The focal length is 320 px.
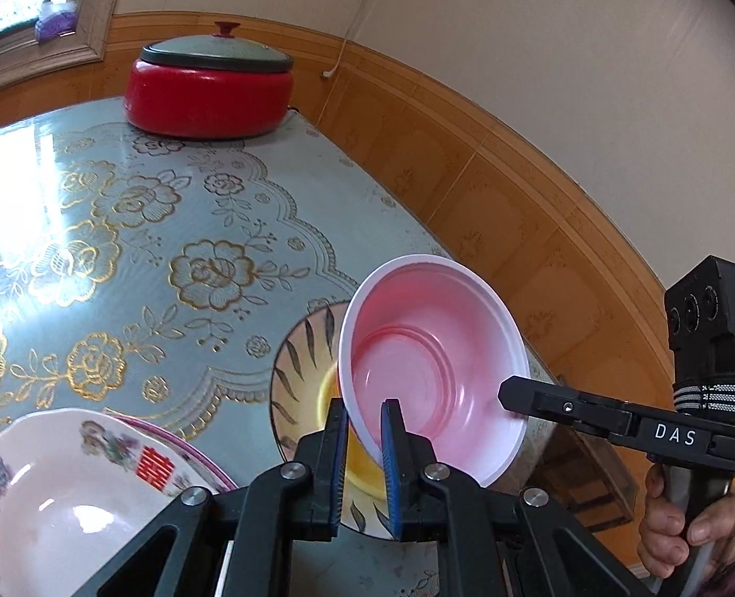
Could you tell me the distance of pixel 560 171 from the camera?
0.865m

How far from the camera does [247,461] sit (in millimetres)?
195

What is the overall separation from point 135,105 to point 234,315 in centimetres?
41.4

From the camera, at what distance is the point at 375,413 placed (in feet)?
0.513

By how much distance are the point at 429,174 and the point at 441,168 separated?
62 mm

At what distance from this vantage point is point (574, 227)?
88.4 cm

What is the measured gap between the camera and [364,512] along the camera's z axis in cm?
16.0

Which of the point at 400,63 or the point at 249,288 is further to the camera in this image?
the point at 400,63

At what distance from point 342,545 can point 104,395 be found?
0.207 meters

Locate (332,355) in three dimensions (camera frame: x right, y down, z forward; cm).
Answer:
(-2.6, 4.2, 23.7)

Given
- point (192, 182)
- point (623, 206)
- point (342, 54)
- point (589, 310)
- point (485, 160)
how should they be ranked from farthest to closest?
point (342, 54) → point (485, 160) → point (589, 310) → point (623, 206) → point (192, 182)

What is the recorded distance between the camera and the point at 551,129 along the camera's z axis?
2.745ft

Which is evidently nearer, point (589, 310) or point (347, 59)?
point (589, 310)

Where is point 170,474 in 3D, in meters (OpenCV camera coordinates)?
(-0.104, 0.090, 0.127)

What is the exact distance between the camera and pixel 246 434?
208 mm

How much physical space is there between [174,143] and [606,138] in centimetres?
112.8

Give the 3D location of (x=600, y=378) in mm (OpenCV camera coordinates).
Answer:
(839, 267, 909)

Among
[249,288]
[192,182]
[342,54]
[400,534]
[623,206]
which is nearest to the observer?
[400,534]

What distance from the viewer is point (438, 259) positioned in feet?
0.520

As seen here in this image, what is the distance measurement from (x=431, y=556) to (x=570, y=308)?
1023 millimetres

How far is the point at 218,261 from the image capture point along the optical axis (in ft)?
0.975

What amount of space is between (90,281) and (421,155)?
1.248 m

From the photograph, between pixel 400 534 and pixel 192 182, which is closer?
pixel 400 534
